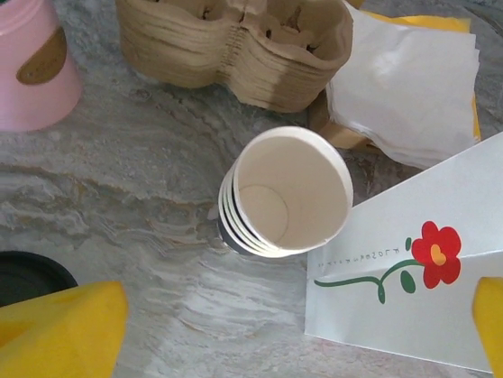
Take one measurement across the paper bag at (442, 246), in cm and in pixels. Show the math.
True span ≈ 11.1 cm
Edge pixels: (439, 361), (446, 161)
Span in the image = √((446 - 439)² + (361 - 161)²) = 200 px
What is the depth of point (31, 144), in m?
0.342
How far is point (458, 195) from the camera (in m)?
0.196
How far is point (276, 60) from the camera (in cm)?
31.7
